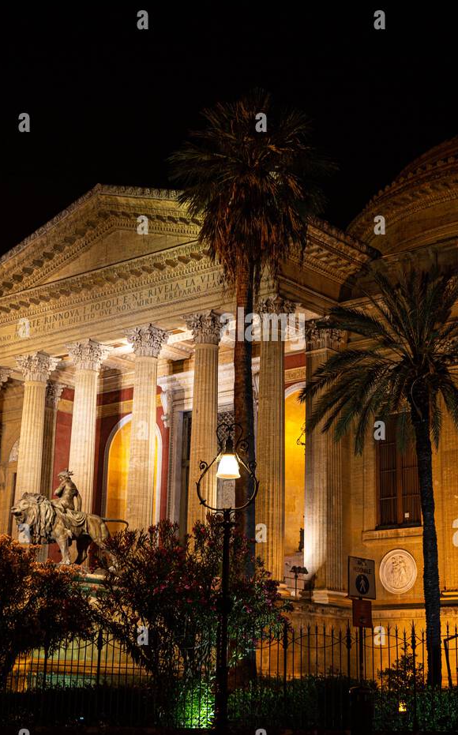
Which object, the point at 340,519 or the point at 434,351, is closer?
the point at 434,351

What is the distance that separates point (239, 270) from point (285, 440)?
10116mm

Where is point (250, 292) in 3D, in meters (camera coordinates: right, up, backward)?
(0.56, 1.94, -27.82)

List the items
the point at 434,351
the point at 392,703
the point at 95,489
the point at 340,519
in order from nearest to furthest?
1. the point at 392,703
2. the point at 434,351
3. the point at 340,519
4. the point at 95,489

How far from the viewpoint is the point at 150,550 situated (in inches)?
871

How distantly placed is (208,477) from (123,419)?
11.0 metres

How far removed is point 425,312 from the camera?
2552 cm

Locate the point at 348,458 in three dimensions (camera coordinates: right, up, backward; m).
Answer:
(3.75, -2.85, -33.66)

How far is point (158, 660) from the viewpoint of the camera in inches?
817

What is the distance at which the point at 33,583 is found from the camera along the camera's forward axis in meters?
22.1

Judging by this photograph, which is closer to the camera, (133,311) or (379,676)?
(379,676)

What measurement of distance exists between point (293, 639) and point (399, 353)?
9509 millimetres

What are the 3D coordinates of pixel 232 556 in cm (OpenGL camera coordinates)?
(8, -400, -2281)

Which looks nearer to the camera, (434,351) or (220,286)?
(434,351)

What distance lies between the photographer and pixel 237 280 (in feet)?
90.2

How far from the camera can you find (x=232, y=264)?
2768cm

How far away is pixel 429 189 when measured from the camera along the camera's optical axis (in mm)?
41858

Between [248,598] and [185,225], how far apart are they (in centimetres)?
1518

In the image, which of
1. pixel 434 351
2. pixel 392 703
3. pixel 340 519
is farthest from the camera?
pixel 340 519

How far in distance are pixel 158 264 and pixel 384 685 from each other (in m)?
15.2

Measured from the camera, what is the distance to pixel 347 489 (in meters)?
33.3

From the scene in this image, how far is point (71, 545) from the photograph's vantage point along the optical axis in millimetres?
30238

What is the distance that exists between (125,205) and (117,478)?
37.6ft
